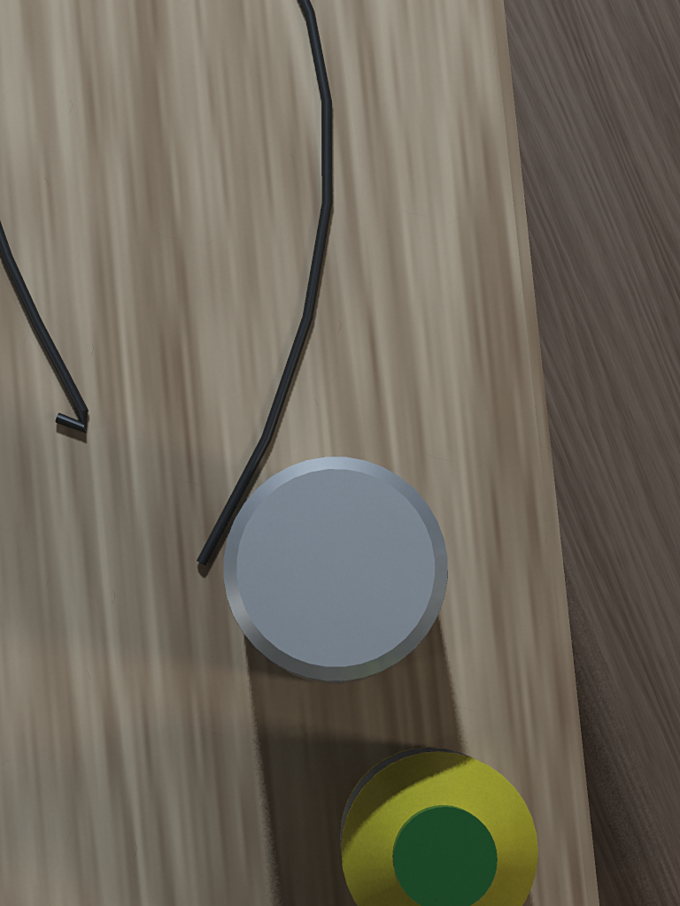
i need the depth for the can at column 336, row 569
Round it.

70 centimeters

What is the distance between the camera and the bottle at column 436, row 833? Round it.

69 centimeters

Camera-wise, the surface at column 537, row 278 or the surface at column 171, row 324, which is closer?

the surface at column 171, row 324

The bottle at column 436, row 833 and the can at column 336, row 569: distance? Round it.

8 centimeters

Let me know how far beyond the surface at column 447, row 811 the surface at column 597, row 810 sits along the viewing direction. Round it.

73 centimeters

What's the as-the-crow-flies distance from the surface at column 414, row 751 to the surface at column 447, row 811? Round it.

8 centimeters

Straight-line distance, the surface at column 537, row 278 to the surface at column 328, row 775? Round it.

69 centimeters

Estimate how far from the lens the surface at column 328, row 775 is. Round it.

81 centimeters

